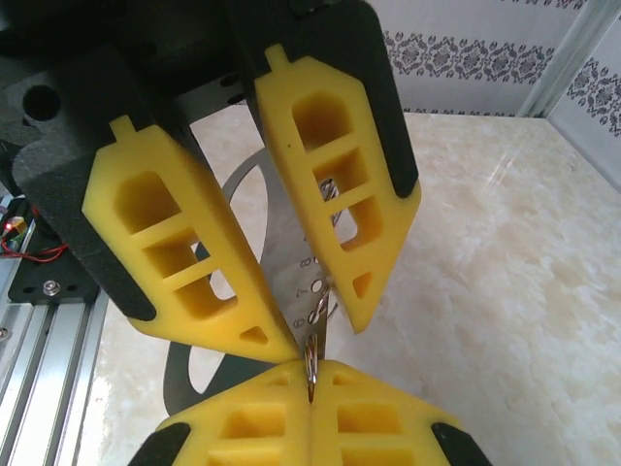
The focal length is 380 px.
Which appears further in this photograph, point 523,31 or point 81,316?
point 523,31

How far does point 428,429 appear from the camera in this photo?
0.06m

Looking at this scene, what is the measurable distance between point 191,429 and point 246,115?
22.61 inches

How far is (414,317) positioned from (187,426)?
13.60 inches

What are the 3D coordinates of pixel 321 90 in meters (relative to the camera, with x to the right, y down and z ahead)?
(0.002, -0.028, 0.074)

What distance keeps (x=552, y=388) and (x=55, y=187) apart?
41.9cm

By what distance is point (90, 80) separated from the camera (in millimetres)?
68

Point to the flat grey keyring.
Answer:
(283, 243)

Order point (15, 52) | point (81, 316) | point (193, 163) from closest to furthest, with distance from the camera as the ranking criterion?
1. point (15, 52)
2. point (193, 163)
3. point (81, 316)

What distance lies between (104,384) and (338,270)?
292 millimetres

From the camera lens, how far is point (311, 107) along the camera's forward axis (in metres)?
0.08

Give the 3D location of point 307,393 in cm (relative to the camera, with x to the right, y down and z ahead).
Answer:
(-0.1, 3.0, 7.4)

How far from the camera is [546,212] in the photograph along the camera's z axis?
52.7cm

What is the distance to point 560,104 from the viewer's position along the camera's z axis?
2.401 ft

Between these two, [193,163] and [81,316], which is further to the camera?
[81,316]

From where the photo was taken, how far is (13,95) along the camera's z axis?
2.64 inches

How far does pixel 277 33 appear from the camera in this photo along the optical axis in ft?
0.23

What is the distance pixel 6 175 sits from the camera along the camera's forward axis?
29.8 centimetres
